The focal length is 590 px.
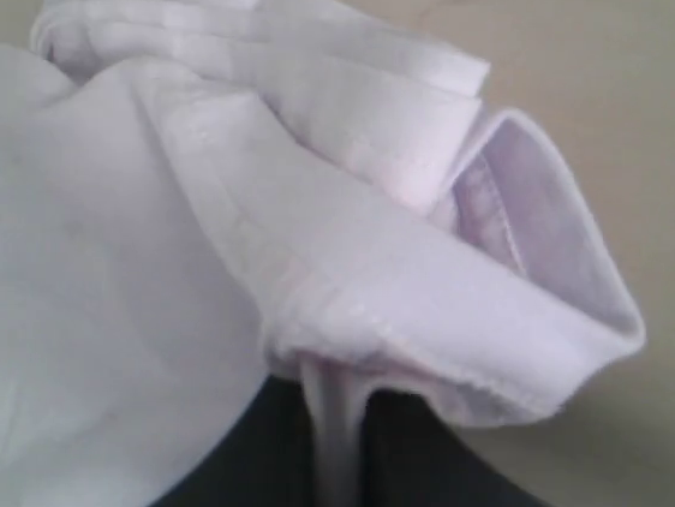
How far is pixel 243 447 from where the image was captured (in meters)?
0.079

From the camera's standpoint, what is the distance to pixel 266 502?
0.066 m

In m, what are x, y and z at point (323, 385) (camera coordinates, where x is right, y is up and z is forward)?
(-0.002, -0.021, 0.096)

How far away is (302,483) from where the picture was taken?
71mm

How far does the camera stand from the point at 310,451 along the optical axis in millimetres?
80

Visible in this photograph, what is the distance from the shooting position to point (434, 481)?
0.071 metres

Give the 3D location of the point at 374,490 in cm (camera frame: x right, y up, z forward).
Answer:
(0.4, -2.7, 7.0)

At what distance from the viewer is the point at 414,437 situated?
81 mm

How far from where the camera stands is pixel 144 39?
0.617ft

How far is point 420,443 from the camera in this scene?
8.0 cm

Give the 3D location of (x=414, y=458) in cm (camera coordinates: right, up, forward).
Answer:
(1.0, -2.5, 7.6)

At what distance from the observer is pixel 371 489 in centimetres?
7.1
